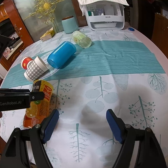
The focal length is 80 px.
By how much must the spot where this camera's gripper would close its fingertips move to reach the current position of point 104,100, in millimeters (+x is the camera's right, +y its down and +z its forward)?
(51, -5, 52)

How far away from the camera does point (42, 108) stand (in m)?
0.147

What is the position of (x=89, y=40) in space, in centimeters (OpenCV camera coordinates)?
(2.3, -18.2, 29.9)

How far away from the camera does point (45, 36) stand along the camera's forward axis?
0.518m

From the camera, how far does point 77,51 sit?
1.055 feet

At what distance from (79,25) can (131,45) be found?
1.775 feet

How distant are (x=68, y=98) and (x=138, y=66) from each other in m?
0.248

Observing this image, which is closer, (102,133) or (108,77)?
(102,133)

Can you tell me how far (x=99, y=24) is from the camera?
0.408 m

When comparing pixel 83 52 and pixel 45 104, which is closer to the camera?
pixel 45 104

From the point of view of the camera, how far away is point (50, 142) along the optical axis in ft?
0.456

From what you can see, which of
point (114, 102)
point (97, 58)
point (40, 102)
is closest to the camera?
point (40, 102)

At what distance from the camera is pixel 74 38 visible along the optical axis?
31.6 cm

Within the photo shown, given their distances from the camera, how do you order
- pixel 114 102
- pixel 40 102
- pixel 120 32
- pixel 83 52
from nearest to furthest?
pixel 40 102, pixel 114 102, pixel 83 52, pixel 120 32

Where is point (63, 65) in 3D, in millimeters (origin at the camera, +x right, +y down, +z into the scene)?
(-75, -69, 283)

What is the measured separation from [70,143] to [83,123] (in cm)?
5.7

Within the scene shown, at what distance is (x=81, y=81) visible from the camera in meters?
0.224

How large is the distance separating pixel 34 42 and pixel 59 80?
2.592ft

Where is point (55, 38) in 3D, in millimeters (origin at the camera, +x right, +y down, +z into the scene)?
(-210, -344, 500)

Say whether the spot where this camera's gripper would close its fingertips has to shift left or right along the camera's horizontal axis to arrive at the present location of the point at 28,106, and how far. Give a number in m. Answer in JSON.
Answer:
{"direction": "left", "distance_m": 0.079}

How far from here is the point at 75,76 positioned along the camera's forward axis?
24.0 centimetres

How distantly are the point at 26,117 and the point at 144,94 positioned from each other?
0.287 metres

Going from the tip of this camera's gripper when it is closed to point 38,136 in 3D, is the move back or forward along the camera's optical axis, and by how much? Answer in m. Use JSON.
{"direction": "back", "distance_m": 0.074}

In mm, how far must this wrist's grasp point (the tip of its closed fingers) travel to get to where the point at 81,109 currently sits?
54

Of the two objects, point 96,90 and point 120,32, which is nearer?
point 96,90

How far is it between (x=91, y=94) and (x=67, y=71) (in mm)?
115

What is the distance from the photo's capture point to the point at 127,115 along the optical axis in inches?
5.79
